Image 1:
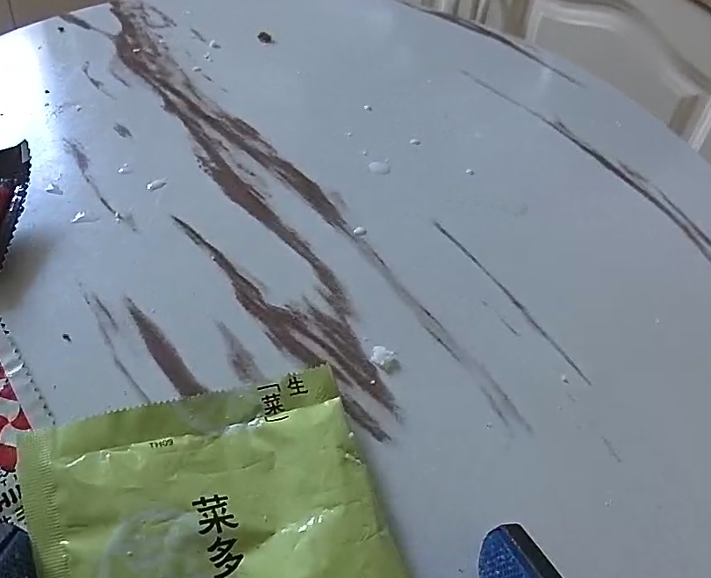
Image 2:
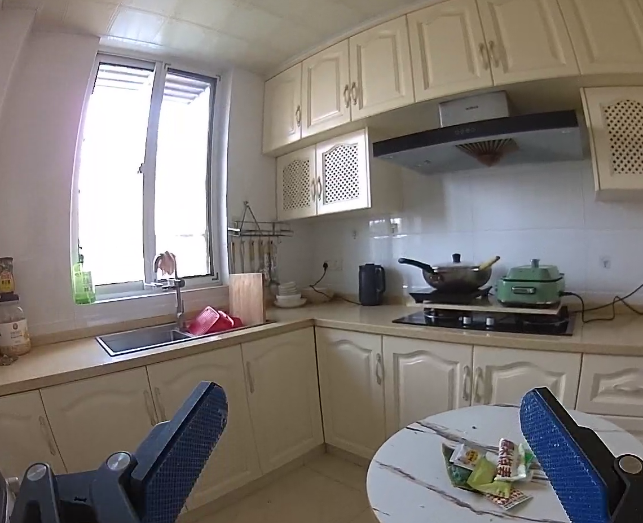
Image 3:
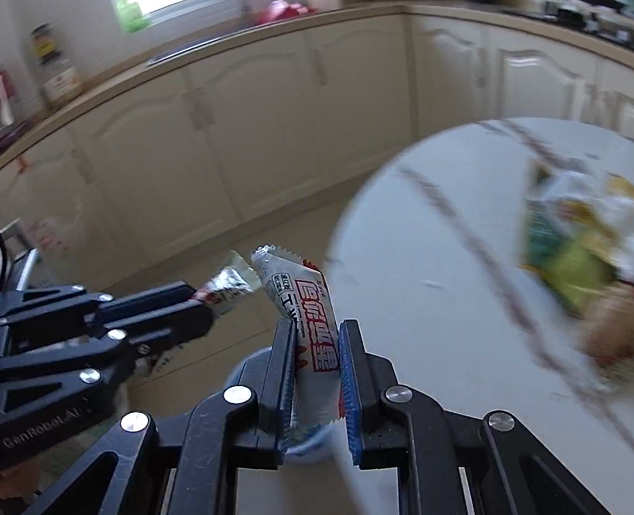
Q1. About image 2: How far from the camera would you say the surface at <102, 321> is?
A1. 62.4 in

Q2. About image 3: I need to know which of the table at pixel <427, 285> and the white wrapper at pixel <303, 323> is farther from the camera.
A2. the table

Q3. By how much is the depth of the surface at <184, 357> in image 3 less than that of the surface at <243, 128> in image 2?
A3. 51.1 in

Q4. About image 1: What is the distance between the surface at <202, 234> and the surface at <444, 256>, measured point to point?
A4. 3.1 in

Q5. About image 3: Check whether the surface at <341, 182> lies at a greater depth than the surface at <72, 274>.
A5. yep

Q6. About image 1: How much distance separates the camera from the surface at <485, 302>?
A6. 6.7 in

